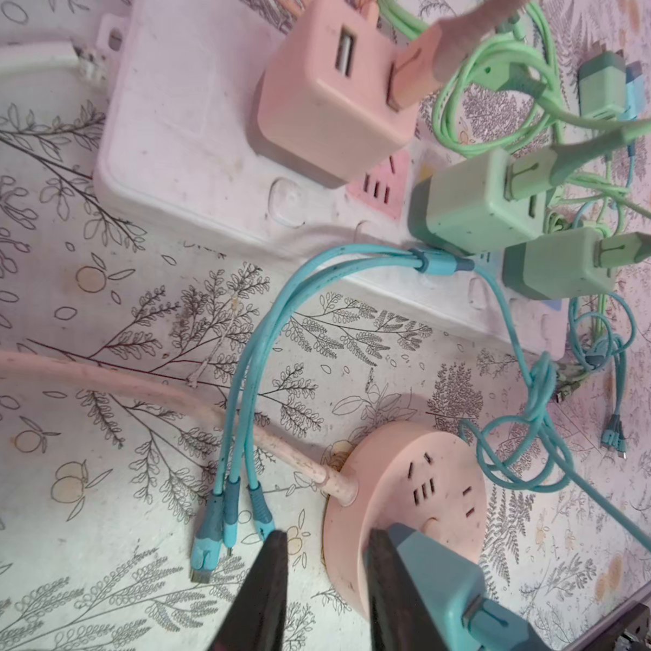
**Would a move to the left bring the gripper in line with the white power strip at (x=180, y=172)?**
yes

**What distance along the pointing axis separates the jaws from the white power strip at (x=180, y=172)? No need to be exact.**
7 centimeters ahead.

